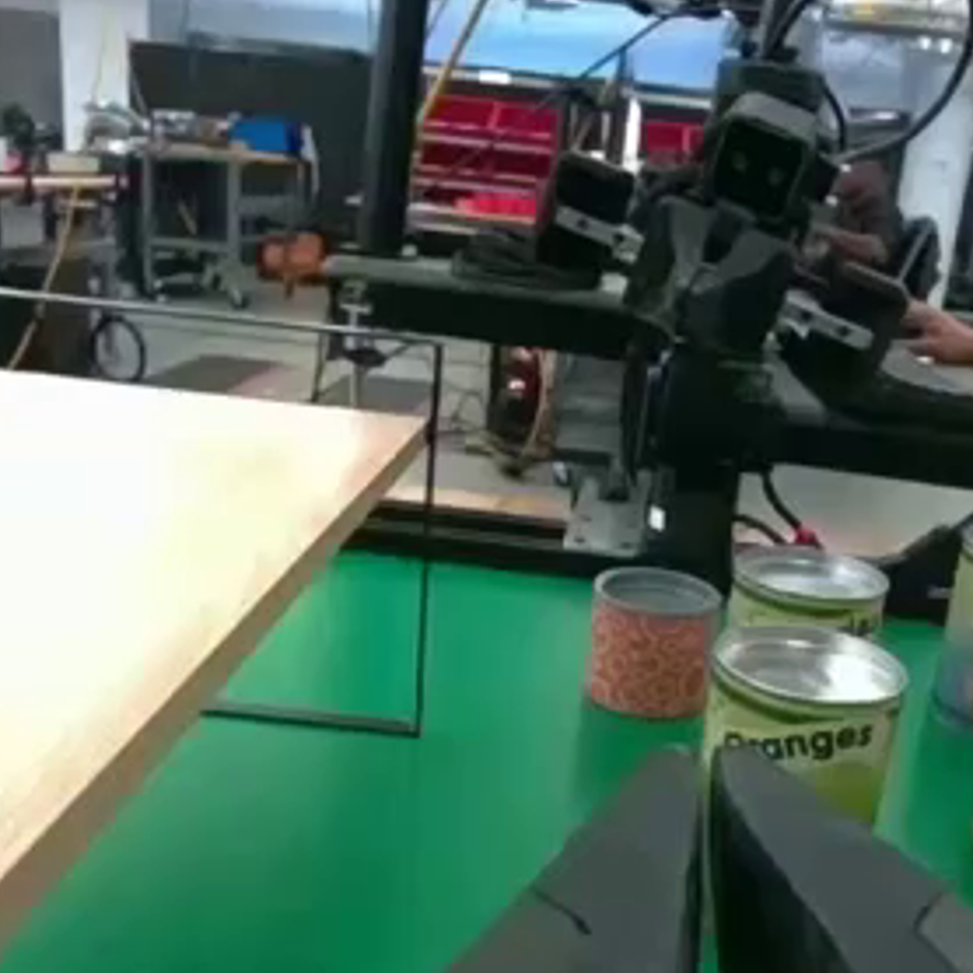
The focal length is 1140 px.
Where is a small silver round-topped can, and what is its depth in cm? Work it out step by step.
Pixel: (806, 586)
Edge pixels: (738, 583), (884, 595)
Size in the image = sqrt((884 - 738)^2 + (595 - 583)^2) = 146 px
Real size ≈ 6.2 cm
Depth = focal length * real size / size in the image = 1140 * 6.2 / 146 = 48.4 cm
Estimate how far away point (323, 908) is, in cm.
40.1
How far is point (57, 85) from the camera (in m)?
4.368
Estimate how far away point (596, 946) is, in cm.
6.6
